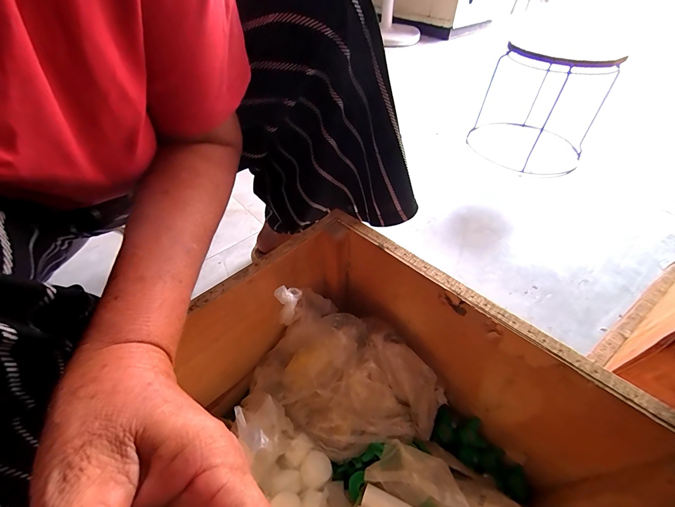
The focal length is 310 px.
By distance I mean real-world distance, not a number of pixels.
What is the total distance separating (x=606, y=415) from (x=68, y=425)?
0.354 meters

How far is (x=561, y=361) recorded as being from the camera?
0.254 metres

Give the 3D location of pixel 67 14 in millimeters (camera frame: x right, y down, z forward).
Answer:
(-117, -104, 133)

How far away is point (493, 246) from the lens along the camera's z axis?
722mm

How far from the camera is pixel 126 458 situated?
0.107m

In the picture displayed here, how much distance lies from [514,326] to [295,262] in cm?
23.0

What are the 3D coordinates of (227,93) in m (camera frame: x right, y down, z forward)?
(-0.085, -0.123, 0.237)

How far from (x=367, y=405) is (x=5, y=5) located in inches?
15.41

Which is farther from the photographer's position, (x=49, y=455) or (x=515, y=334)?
(x=515, y=334)

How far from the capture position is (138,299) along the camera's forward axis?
164 millimetres

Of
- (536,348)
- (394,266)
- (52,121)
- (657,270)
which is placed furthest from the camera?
(657,270)

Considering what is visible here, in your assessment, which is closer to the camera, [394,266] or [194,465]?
[194,465]

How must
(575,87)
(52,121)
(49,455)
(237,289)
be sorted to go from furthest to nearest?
1. (575,87)
2. (237,289)
3. (52,121)
4. (49,455)

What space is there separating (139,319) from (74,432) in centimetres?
5.6

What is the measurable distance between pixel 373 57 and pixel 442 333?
11.99 inches

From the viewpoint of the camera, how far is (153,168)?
22.4 centimetres

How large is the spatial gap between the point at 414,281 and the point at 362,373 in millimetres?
121

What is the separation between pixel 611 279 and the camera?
65.2 cm

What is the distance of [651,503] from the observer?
0.767 ft

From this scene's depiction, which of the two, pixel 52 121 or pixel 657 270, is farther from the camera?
pixel 657 270

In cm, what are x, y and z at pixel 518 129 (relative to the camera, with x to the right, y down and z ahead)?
(63.3, -43.5, 107.5)

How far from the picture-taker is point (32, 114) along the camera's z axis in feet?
0.456

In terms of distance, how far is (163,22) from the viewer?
168mm
